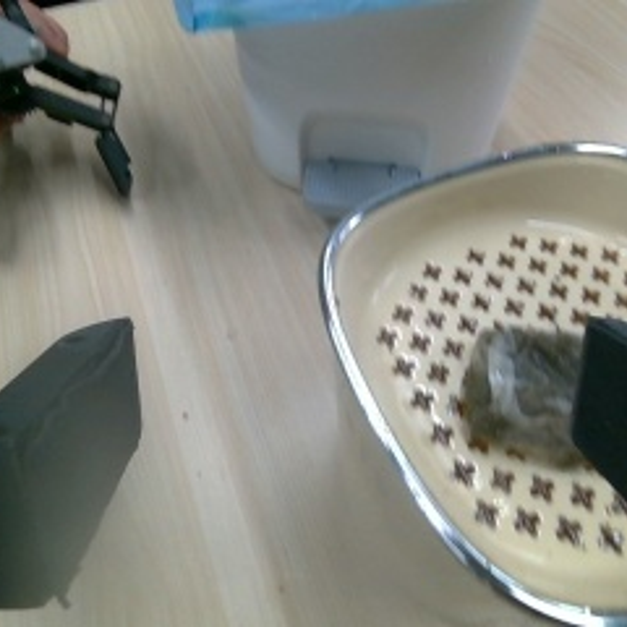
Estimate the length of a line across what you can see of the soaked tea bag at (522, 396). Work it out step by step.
Real size ≈ 3.8 cm
Edge pixels: (522, 330), (522, 450)
Apparent size = 450 − 330 = 120 px
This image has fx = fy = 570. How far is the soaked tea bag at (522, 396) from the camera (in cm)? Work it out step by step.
Depth = focal length × real size ÷ apparent size = 570 × 3.8 ÷ 120 = 18.1 cm
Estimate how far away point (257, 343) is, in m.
0.313
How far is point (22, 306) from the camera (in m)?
0.331
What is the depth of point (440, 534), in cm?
13.0
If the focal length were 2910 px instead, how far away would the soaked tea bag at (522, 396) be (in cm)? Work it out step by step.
Depth = focal length × real size ÷ apparent size = 2910 × 3.8 ÷ 120 = 92.2 cm
